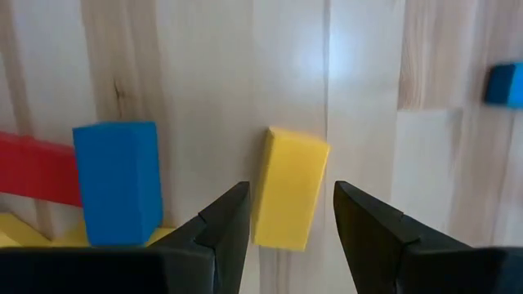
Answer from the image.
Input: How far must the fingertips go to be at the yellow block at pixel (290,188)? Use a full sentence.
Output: The separation between the fingertips and the yellow block at pixel (290,188) measures 2.3 centimetres.
